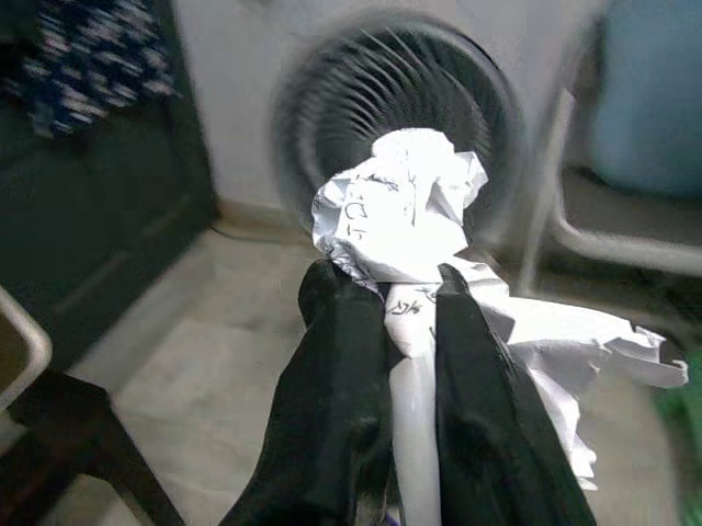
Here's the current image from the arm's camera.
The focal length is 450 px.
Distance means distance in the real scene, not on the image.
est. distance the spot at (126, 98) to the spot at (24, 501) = 87.8cm
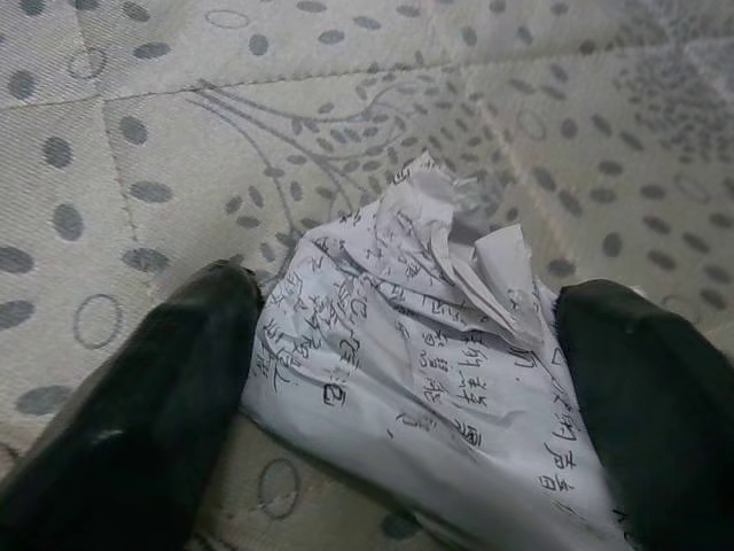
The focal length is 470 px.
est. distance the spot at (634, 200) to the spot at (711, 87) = 6.5cm
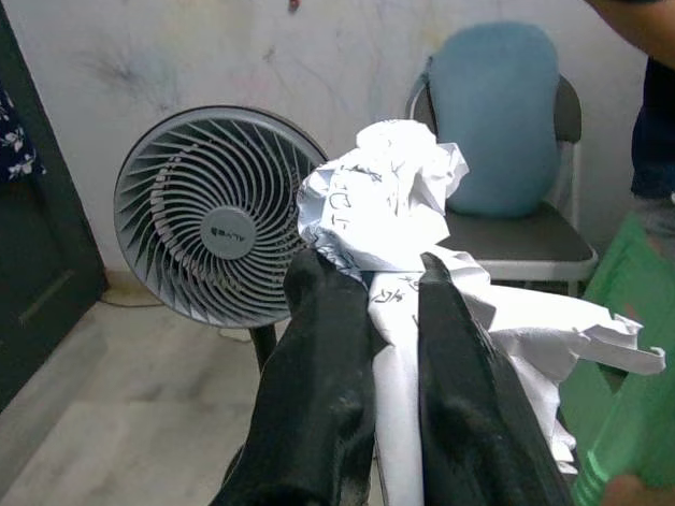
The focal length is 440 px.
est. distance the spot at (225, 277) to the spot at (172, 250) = 6.6cm
